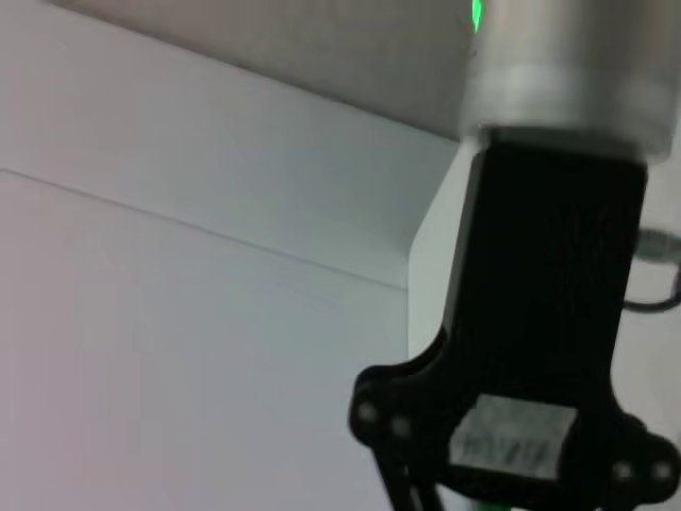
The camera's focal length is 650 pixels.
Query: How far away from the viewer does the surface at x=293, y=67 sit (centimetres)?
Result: 99.5 centimetres.
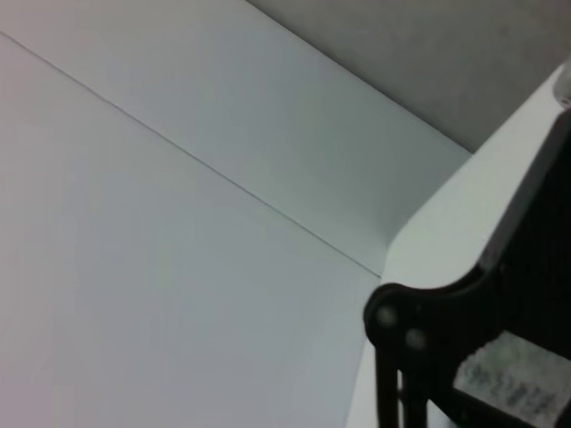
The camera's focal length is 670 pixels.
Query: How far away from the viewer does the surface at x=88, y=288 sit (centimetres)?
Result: 55.7 centimetres.
